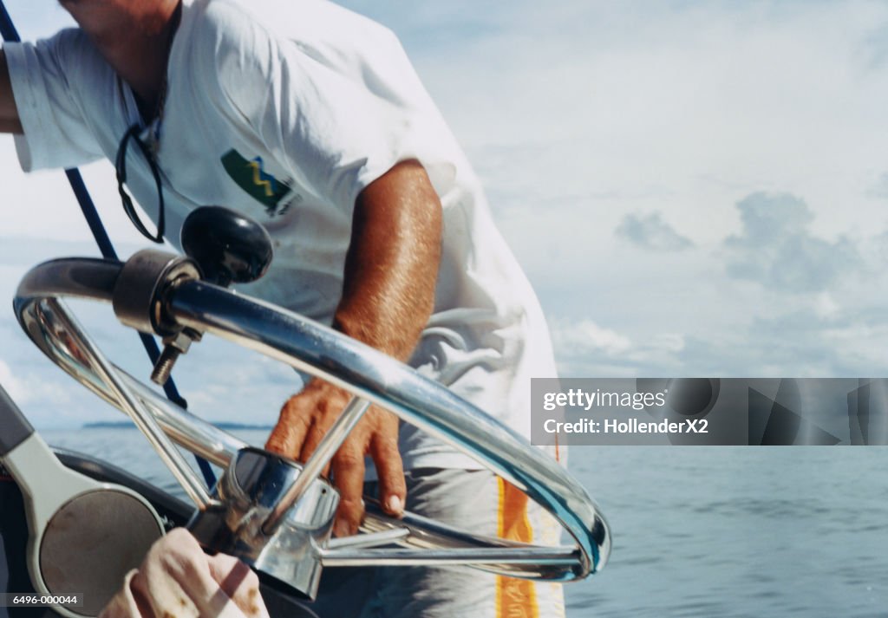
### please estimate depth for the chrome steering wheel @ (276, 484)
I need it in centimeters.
96.3 centimeters

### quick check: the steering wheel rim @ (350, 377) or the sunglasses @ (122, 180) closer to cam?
the steering wheel rim

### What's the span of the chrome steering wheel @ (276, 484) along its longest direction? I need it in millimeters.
372 millimeters

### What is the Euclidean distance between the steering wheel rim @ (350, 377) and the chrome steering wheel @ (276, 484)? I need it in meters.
0.105 meters

